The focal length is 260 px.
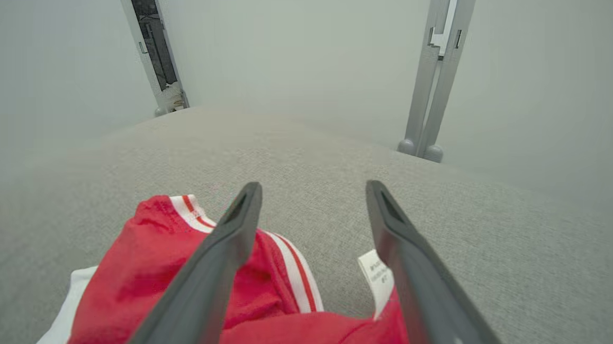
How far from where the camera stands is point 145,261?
6.13 inches

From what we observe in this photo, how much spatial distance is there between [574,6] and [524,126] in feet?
0.720

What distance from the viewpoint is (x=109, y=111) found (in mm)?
800

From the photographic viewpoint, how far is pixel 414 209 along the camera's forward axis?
0.278 m

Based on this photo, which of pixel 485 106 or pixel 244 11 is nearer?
pixel 485 106

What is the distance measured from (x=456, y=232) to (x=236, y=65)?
2.798ft

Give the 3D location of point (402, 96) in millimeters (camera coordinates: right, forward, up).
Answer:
(234, 638, 185)

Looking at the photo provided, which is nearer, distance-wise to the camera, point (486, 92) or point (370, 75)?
point (486, 92)

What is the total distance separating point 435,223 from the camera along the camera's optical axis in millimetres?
261

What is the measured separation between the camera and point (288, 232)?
0.255 meters

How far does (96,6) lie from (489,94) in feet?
3.337

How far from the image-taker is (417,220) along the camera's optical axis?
0.866ft

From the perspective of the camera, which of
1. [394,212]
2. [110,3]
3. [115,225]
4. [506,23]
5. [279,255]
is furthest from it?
[110,3]

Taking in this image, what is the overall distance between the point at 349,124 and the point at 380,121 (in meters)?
0.092

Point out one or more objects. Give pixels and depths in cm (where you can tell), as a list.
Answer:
- red cloth (145,275): 15.2 cm
- label (376,275)

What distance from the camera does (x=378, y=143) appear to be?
737 millimetres

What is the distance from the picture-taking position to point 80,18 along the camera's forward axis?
2.186ft

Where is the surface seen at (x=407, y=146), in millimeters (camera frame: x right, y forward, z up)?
(266, 692, 67)
